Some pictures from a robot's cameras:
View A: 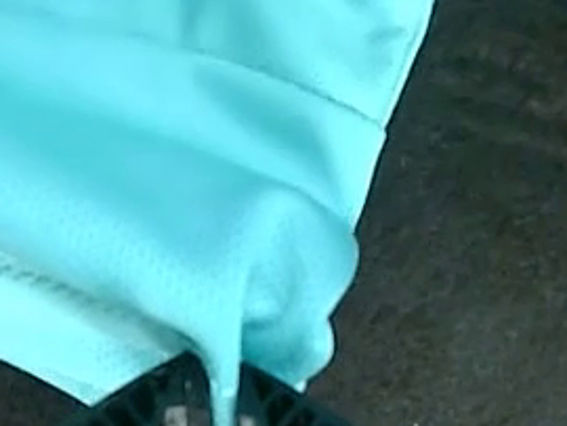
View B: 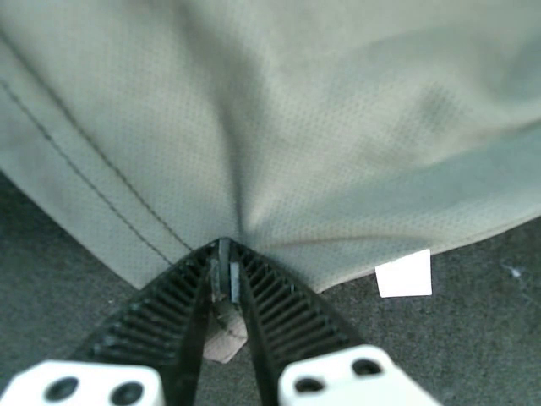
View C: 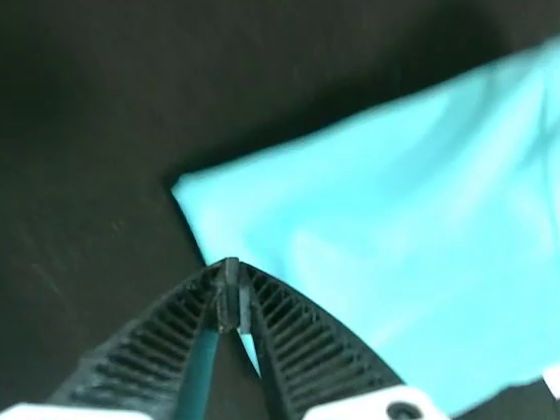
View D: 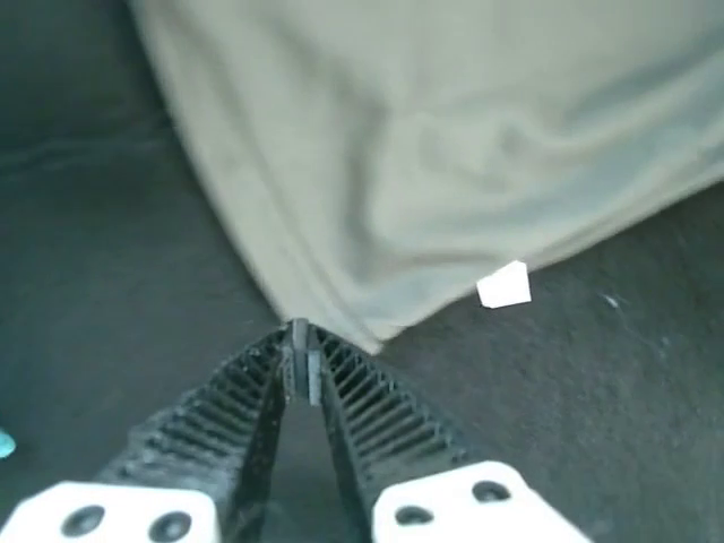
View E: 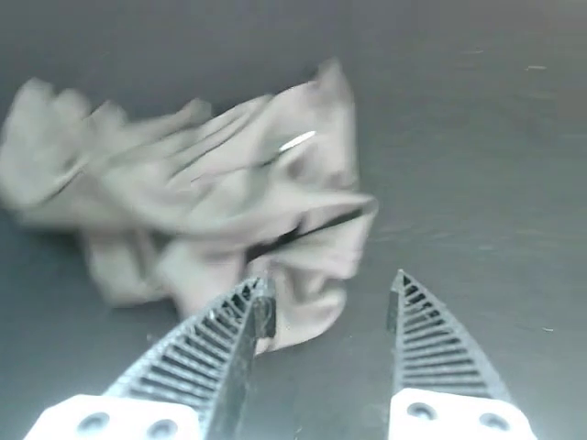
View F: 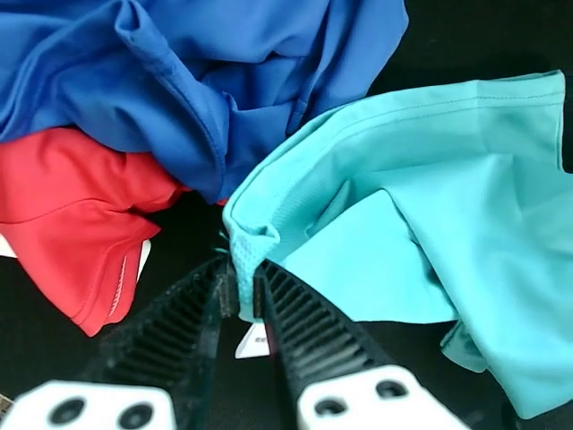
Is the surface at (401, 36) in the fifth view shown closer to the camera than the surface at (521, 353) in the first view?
No
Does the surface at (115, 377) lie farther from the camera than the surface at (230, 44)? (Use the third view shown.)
No
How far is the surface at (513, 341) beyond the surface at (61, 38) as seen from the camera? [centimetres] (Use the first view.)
4.1 centimetres
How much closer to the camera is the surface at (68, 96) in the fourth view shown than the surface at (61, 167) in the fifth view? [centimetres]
7.7 centimetres
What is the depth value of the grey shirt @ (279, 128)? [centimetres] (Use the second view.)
10.4 centimetres
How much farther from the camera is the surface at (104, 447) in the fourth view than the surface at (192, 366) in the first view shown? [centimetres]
8.8 centimetres
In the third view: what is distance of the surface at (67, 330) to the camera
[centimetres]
23.5 centimetres
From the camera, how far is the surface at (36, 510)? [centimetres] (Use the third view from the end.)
6.8 centimetres
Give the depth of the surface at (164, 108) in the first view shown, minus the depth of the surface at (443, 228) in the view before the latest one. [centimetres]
-13.4 centimetres
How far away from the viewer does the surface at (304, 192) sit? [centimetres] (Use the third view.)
23.0 centimetres
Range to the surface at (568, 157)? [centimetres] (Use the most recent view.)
23.7 centimetres
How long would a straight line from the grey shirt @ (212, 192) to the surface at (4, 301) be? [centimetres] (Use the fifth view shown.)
15.1 centimetres
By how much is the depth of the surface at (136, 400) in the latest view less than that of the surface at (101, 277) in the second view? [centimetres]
5.7 centimetres
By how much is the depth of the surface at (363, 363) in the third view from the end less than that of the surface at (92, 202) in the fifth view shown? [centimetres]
15.3 centimetres
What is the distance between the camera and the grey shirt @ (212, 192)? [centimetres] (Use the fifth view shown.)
25.3 centimetres
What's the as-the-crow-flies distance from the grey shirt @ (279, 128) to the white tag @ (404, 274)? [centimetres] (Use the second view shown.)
6.0 centimetres
